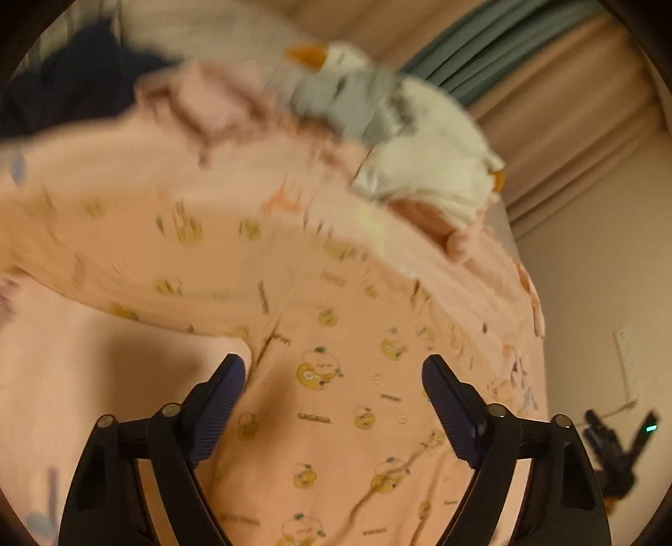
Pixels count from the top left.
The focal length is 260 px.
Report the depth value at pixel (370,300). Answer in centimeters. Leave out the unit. 31.7
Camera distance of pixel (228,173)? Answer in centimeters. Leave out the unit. 26.1
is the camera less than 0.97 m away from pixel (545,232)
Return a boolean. false
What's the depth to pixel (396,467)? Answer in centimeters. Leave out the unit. 21.7
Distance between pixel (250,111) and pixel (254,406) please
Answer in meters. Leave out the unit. 0.387
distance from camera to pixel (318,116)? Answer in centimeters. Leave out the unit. 37.2
